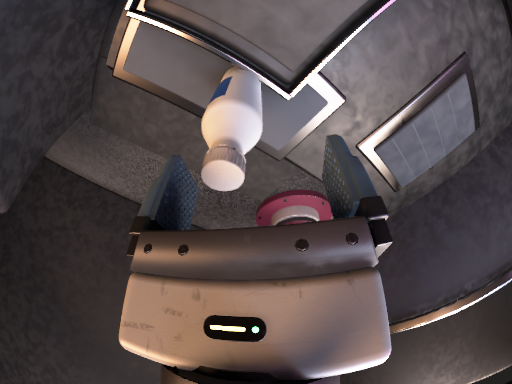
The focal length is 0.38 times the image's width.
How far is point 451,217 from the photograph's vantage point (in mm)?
441

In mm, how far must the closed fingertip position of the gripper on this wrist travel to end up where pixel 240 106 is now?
62

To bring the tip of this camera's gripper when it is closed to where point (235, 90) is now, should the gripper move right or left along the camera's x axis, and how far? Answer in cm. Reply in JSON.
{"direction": "left", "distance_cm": 1.9}

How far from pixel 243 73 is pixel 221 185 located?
0.164 metres

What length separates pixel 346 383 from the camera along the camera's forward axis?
1146mm

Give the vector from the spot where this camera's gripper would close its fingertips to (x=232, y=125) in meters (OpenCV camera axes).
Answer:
(-0.018, -0.035, 0.019)

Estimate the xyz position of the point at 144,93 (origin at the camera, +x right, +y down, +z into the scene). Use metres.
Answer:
(-0.478, -0.422, 0.660)

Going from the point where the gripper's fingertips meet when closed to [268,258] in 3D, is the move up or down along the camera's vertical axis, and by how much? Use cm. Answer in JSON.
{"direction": "down", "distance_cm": 4.0}

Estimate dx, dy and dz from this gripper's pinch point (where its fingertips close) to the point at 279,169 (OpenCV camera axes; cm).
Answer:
(12.6, -10.1, 88.8)

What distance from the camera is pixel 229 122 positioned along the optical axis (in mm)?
149

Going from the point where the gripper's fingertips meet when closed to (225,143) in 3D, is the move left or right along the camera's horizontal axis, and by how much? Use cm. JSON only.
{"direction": "left", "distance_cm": 2.2}

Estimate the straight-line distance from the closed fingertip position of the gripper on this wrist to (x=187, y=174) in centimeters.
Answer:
4.8

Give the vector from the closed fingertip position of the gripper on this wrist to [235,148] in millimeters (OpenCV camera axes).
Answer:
(-14, -13, 7)

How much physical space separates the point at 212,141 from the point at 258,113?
0.052m

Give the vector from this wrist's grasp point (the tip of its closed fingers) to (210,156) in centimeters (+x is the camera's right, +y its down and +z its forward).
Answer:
(-3.0, -0.6, -0.1)

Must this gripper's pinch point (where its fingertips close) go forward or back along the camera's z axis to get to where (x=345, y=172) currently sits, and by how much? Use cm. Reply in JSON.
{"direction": "back", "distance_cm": 4.2}

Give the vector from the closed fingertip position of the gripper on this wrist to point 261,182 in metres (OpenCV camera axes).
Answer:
(0.032, -0.035, 0.968)

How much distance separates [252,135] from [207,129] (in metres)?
0.040

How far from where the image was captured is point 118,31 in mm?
184

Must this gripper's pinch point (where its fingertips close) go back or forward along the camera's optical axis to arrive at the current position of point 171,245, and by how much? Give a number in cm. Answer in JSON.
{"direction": "back", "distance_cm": 6.1}
